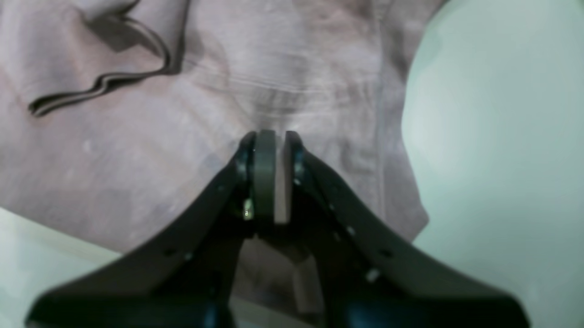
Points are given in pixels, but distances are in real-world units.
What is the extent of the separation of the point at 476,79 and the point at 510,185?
0.196 ft

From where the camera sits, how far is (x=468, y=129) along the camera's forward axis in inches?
5.28

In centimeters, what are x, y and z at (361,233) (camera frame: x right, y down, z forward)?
(1.7, 1.7, 6.2)

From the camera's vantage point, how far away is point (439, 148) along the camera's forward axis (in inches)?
5.24

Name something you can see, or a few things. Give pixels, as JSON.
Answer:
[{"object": "collar", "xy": [100, 86]}]

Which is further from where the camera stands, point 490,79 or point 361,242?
point 490,79

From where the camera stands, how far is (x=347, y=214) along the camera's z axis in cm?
6.8

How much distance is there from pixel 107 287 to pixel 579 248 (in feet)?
0.683

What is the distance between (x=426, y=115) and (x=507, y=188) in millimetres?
58

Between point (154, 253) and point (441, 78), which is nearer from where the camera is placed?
point (154, 253)

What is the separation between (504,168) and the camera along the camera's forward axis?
133 mm

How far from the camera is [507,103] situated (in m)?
0.135

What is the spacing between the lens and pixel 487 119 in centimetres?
13.4

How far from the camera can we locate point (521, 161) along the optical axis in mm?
133

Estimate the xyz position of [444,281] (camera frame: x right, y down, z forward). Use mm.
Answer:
(30, 23, 50)

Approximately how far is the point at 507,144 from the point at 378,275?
0.434 ft

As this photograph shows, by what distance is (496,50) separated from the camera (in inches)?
5.36
